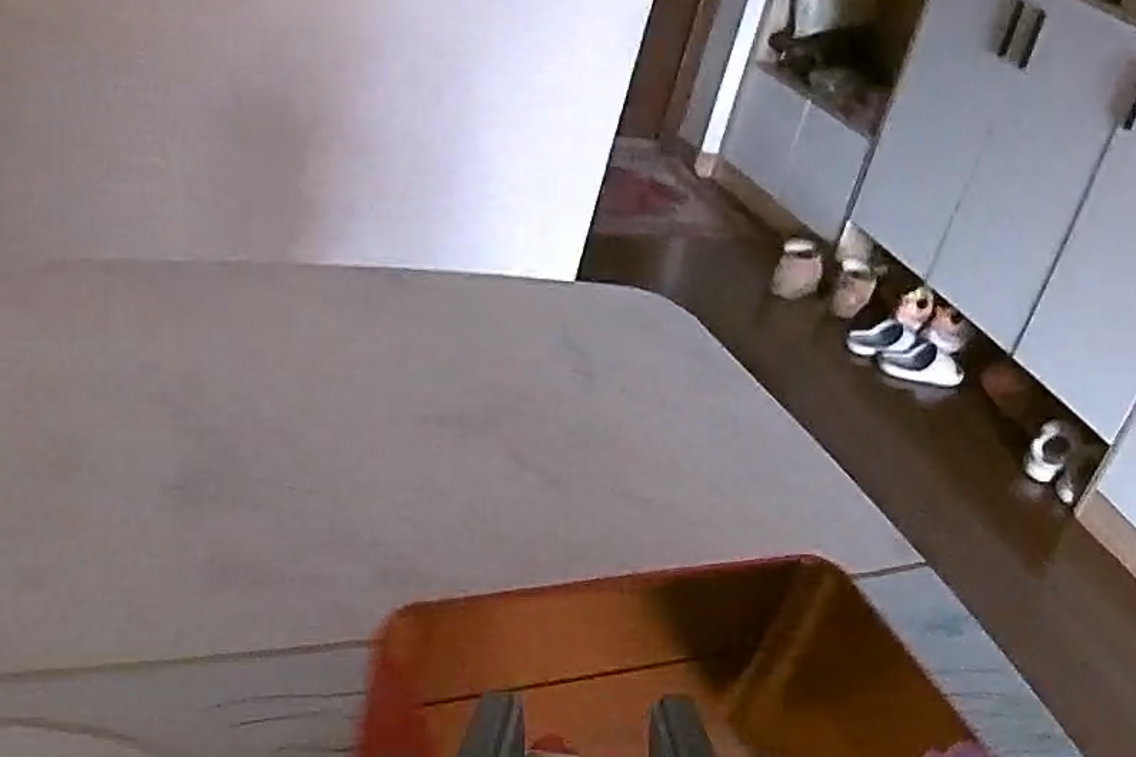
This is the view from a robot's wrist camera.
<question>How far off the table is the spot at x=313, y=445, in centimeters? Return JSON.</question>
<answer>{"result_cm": 0.0}</answer>
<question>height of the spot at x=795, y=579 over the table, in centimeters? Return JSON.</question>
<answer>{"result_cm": 5.1}</answer>
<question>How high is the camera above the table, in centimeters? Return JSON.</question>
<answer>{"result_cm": 29.2}</answer>
